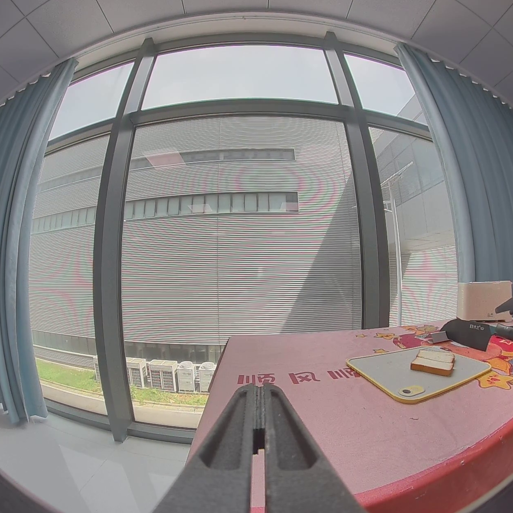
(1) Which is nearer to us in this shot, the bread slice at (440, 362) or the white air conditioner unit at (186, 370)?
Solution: the bread slice
